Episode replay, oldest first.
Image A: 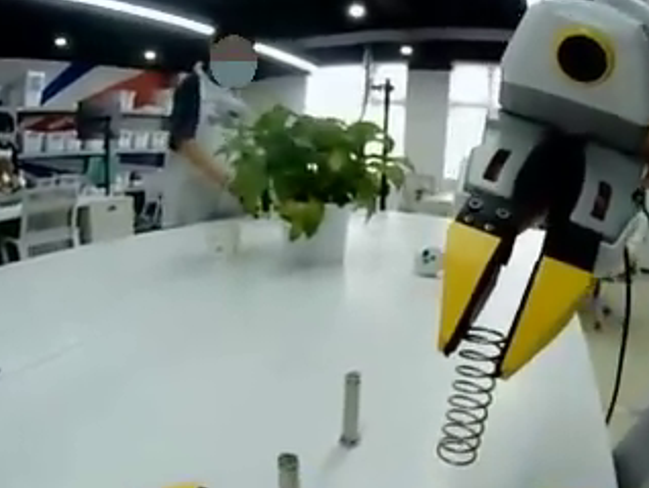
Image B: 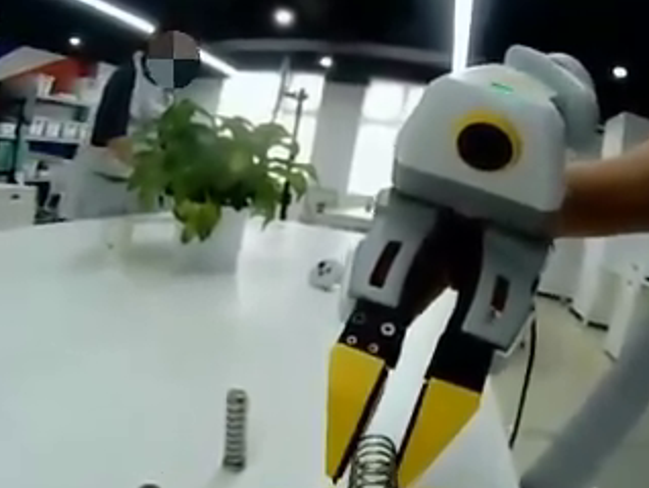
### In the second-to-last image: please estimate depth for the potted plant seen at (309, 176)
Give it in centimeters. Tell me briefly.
Roughly 83.6cm.

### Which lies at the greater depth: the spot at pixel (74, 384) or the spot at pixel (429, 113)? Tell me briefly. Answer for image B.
The spot at pixel (74, 384) is farther.

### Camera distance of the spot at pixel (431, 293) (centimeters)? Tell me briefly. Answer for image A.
Approximately 70.6cm.

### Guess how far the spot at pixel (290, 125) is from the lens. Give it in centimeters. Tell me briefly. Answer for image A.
The camera is 86.7cm from the spot at pixel (290, 125).

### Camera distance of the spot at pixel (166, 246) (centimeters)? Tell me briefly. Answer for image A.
About 108.7cm from the camera.

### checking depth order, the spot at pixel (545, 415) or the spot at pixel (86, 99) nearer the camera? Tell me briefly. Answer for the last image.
Should be the spot at pixel (545, 415).

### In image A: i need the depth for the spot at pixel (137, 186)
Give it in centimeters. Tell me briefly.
Its depth is about 452.5cm.

